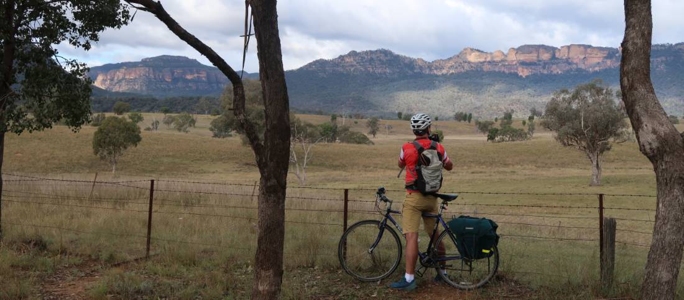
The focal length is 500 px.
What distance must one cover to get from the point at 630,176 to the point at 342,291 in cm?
4173

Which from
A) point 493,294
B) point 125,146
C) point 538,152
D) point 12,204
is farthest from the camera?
point 538,152

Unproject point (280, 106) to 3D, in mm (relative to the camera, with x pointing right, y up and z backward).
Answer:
(-631, 441, -5117)

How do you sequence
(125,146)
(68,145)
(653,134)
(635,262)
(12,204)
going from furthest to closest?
(68,145)
(125,146)
(12,204)
(635,262)
(653,134)

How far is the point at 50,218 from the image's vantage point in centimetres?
1038

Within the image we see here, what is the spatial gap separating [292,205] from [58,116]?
6769 mm

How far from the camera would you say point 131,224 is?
1038cm

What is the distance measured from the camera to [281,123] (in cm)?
514

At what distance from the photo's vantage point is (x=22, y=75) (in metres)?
10.1

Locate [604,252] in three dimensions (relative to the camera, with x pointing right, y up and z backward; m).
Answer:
(3.21, -1.25, -6.12)

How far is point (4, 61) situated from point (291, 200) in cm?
879

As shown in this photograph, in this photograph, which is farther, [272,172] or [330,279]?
[330,279]

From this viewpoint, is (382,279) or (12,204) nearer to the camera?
(382,279)

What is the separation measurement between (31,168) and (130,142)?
8.98m

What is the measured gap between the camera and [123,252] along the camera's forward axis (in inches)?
327

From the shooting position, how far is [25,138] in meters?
54.2

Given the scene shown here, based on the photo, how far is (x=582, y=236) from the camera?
14906 mm

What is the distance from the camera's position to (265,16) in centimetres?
510

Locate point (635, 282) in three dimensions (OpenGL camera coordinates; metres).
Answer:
(3.47, -1.57, -5.93)

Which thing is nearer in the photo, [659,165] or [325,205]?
[659,165]

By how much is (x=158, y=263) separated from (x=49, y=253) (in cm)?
211

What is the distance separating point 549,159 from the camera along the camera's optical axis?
6044cm

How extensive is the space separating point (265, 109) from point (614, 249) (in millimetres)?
4535
